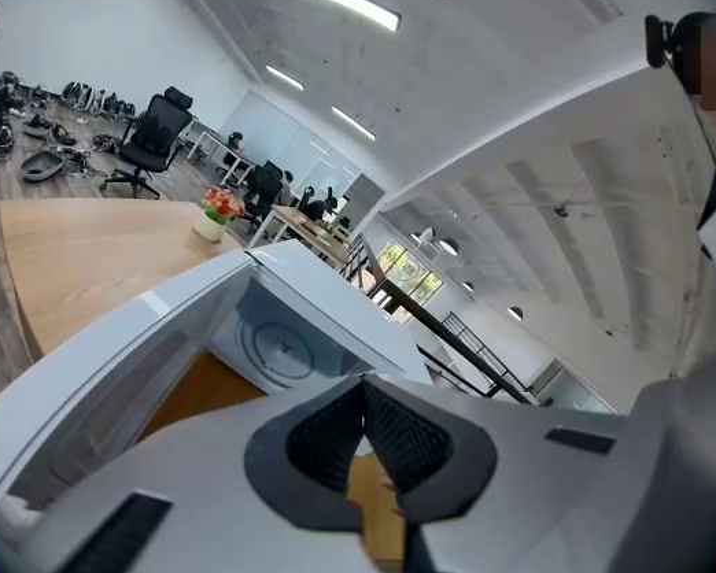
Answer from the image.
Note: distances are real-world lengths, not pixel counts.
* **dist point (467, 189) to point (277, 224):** 3.921 m
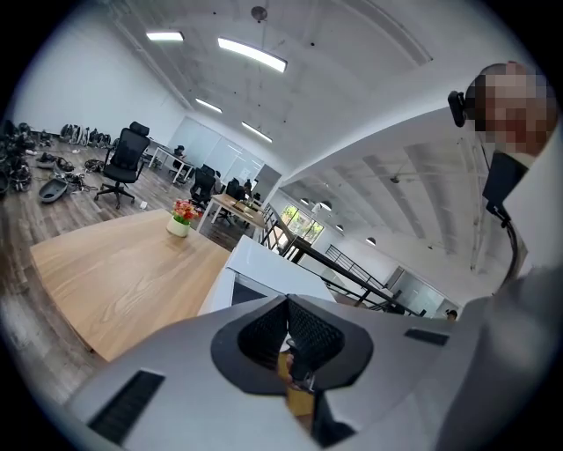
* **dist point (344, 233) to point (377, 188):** 3.079 m
